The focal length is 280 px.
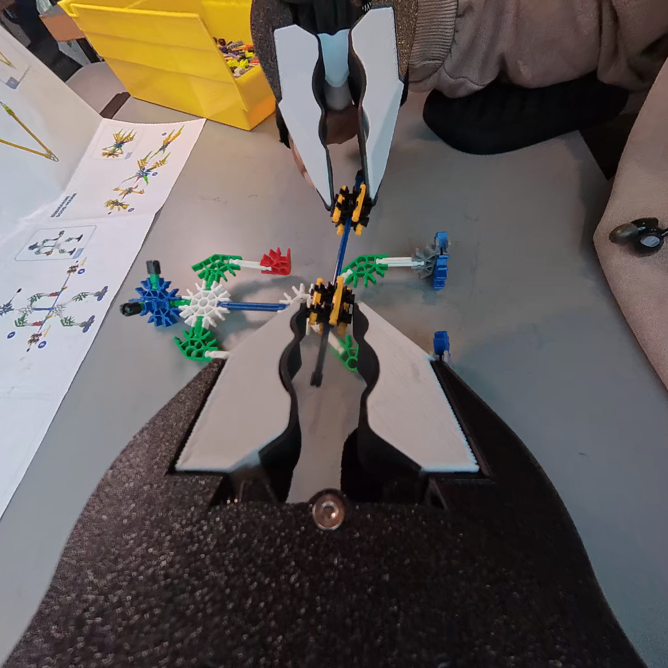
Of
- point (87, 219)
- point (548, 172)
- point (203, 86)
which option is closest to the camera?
point (548, 172)

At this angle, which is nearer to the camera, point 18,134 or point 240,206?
point 240,206

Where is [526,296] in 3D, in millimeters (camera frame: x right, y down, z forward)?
(133, -26, 194)

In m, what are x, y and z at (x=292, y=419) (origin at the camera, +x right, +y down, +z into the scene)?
(-0.011, 0.023, 0.075)

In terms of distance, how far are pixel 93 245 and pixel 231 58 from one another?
1.272 feet

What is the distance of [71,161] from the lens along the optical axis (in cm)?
34.6

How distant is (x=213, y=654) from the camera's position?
3.7 cm

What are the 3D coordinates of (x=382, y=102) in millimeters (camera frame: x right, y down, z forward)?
(27, -129, 157)

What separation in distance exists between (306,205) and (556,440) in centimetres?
26.0

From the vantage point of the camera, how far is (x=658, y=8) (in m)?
0.207

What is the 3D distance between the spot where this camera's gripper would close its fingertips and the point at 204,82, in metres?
0.348

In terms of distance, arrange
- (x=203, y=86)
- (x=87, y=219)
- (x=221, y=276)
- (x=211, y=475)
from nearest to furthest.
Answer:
(x=211, y=475), (x=221, y=276), (x=87, y=219), (x=203, y=86)

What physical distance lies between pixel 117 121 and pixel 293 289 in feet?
1.349

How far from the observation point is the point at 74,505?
6.54 inches

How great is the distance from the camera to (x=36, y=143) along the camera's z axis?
0.316 metres

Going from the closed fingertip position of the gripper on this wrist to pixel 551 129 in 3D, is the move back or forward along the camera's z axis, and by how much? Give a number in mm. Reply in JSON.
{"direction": "forward", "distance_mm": 107}

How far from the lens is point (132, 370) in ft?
0.676

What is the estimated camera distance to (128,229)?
285 millimetres

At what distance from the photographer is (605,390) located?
160 millimetres

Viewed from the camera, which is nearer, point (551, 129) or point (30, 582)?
point (30, 582)

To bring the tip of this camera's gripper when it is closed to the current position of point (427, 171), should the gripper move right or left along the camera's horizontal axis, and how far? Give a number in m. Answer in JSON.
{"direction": "right", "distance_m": 0.090}

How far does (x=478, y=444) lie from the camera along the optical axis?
6.9 cm

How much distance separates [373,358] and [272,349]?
0.037 m

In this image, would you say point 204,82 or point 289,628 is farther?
point 204,82

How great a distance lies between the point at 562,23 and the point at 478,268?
0.711 feet

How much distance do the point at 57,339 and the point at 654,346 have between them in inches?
16.31

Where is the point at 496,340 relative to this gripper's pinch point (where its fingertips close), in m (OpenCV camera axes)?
(0.105, 0.018, 0.029)
